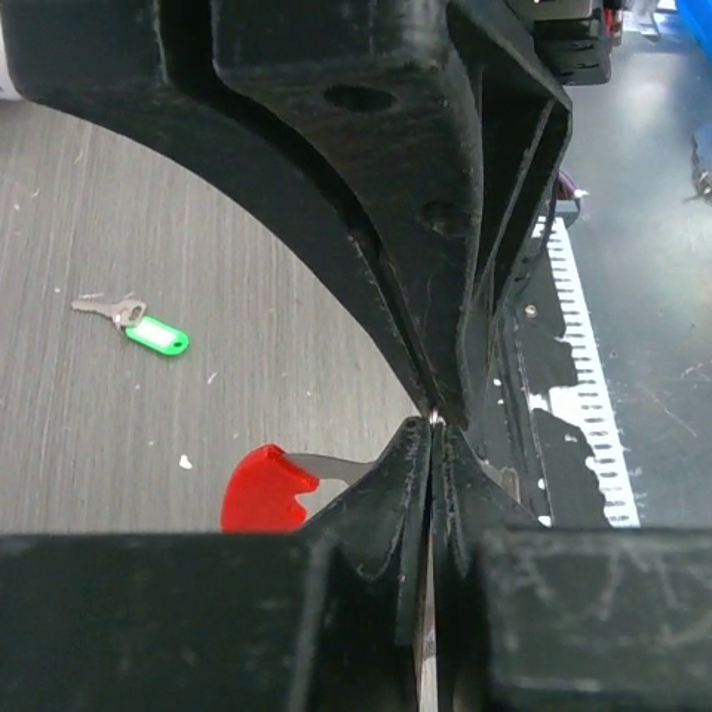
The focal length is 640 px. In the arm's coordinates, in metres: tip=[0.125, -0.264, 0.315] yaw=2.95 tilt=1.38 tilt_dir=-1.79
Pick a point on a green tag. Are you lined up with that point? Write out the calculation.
Green tag: at (153, 333)
Going straight down, the gripper lands at: (370, 613)
Gap right in the picture ~ -0.169 m
Gap up in the picture ~ 0.187 m
Picture right, in the arm's axes = (cos(yaw), sin(yaw)) = (cos(2.95), sin(2.95)) = (-0.982, 0.190)
Picture up, in the arm's axes = (-sin(yaw), cos(yaw)) = (-0.190, -0.982)
Move = gap right * picture right + gap up * picture up = -0.169 * (-0.982, 0.190) + 0.187 * (-0.190, -0.982) = (0.130, -0.216) m
Goal = tip + move = (0.125, -0.264) + (0.130, -0.216) = (0.255, -0.480) m
Distance to move = sqrt(0.130**2 + (-0.216)**2) = 0.252 m
Lined up (within 0.02 m)? 0.252 >= 0.02, so no
